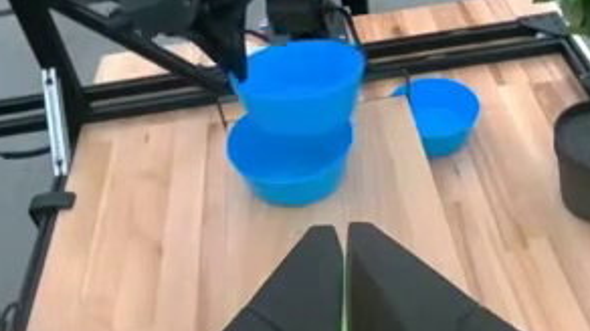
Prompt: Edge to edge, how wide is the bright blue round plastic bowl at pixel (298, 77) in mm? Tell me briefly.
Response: About 112 mm.

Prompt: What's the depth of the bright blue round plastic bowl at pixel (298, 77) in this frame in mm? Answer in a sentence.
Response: It's roughly 625 mm from the lens.

